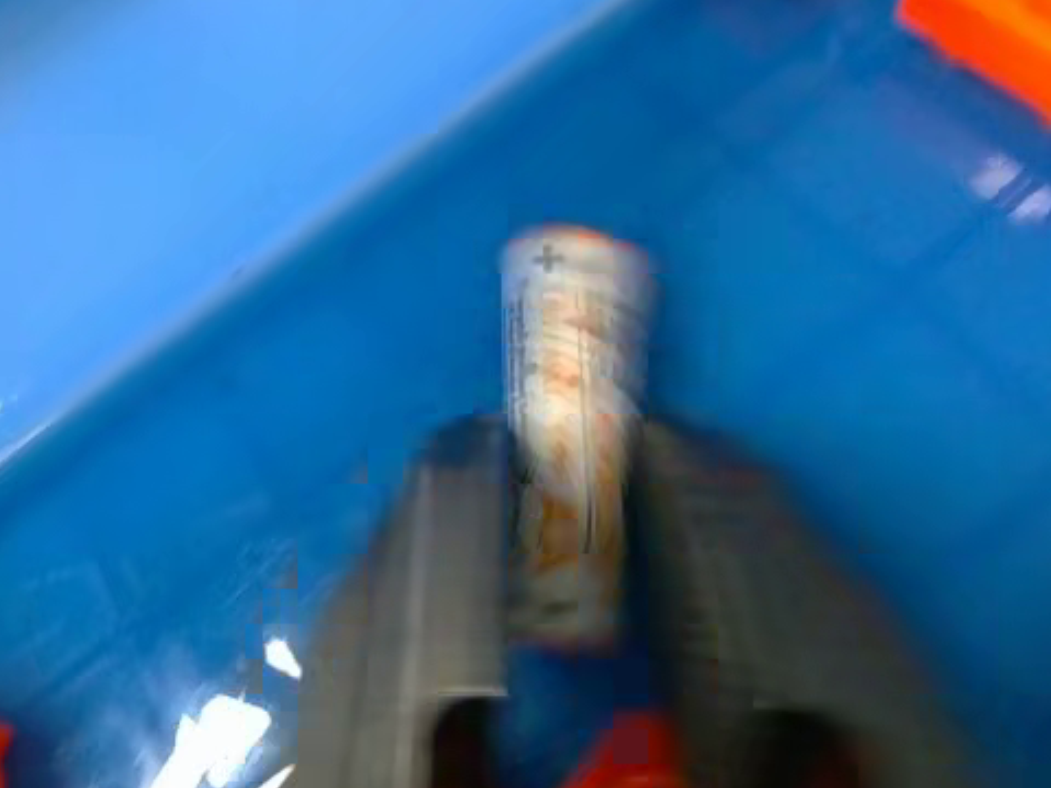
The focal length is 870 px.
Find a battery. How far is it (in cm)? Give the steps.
Position in the image: (572, 392)
Edge pixels: (576, 226), (576, 646)
Span in the image = 646 - 226 = 420 px
Physical span ≈ 4.9 cm
Depth = focal length × physical span / span in the image = 870 × 4.9 / 420 = 10.2 cm
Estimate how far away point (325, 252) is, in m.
0.126
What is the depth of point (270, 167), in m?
0.113
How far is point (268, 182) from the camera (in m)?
0.114
